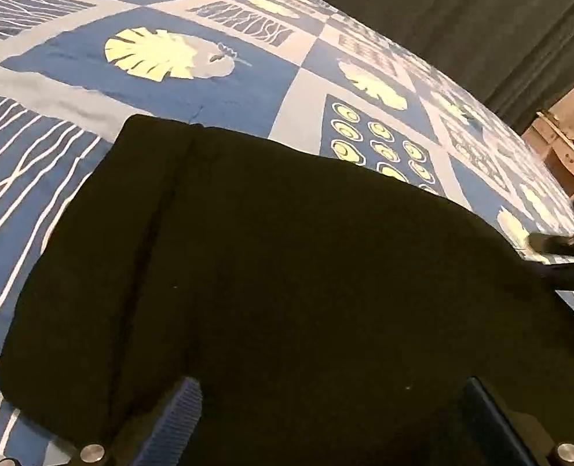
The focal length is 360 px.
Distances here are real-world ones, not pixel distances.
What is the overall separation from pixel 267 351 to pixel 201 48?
12.62 inches

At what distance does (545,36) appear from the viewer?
2.229 metres

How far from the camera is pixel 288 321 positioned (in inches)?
5.57

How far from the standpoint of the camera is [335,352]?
13.9cm

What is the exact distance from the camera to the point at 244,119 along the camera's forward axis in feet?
0.849

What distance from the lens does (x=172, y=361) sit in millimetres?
112

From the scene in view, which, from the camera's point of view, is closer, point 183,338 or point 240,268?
point 183,338

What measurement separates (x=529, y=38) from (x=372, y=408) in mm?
3552

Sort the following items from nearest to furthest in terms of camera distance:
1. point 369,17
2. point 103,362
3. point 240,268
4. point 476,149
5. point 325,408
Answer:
point 103,362 < point 325,408 < point 240,268 < point 476,149 < point 369,17

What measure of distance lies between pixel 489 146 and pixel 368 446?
31.81 inches

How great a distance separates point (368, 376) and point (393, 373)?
0.012m

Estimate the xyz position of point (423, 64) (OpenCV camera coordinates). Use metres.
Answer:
(0.508, -0.685, 1.217)

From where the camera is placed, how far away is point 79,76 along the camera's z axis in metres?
0.210

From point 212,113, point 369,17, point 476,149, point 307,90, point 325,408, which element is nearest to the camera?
point 325,408

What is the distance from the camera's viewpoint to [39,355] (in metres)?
0.089

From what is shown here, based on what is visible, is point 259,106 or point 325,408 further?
point 259,106

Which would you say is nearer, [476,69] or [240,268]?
[240,268]

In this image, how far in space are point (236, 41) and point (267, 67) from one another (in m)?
0.069

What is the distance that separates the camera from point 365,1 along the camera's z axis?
2.358 meters

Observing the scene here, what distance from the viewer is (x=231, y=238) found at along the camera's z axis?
0.500 ft

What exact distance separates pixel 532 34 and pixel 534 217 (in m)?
3.033

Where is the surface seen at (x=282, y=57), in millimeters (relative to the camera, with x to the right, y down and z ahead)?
(-11, -226, 415)

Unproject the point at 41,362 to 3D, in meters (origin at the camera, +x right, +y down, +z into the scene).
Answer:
(-0.081, 0.037, 0.088)
